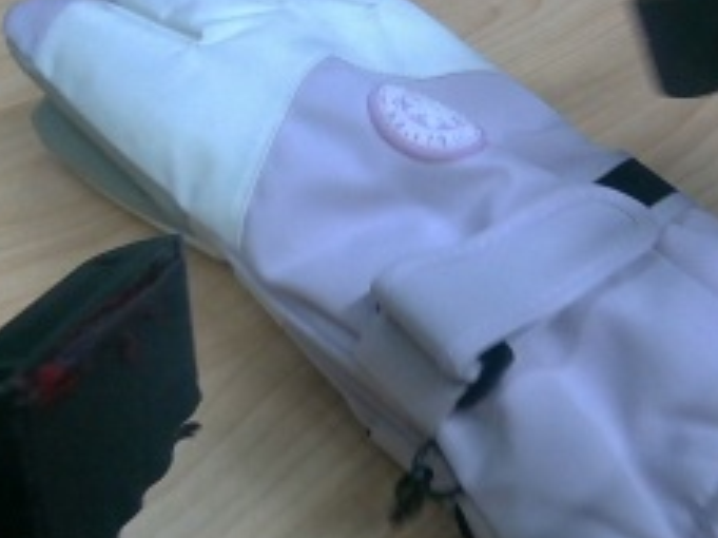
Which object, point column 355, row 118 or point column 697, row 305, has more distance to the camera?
point column 355, row 118

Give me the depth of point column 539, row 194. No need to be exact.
about 0.16 metres

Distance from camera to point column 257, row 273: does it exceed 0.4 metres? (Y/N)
N

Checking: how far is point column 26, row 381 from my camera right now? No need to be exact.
about 0.07 metres

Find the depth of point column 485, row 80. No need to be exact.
about 0.20 metres

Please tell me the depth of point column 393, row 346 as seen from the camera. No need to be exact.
about 0.14 metres

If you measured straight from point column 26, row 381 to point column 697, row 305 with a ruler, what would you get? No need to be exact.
about 0.13 metres

